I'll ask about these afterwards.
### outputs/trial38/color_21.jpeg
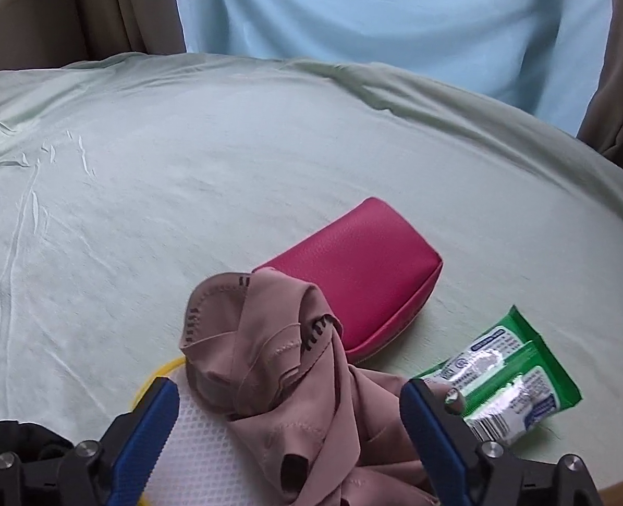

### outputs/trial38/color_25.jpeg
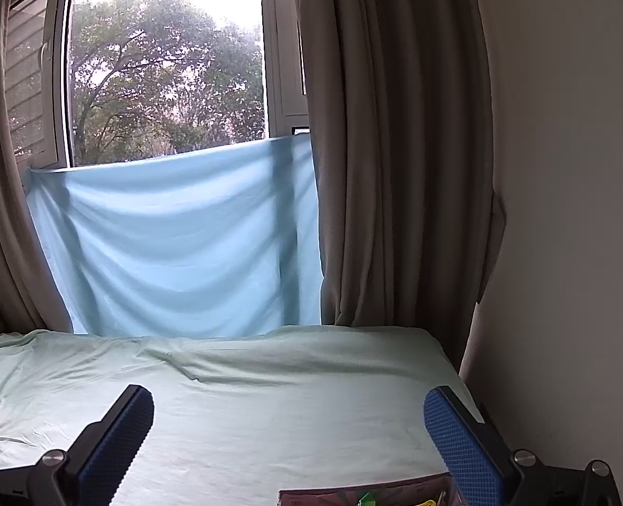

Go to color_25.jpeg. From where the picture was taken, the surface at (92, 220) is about 98.4 centimeters away.
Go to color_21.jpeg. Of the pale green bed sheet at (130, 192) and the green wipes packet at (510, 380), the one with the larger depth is the pale green bed sheet.
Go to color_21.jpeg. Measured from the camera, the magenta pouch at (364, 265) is 14.8 centimeters away.
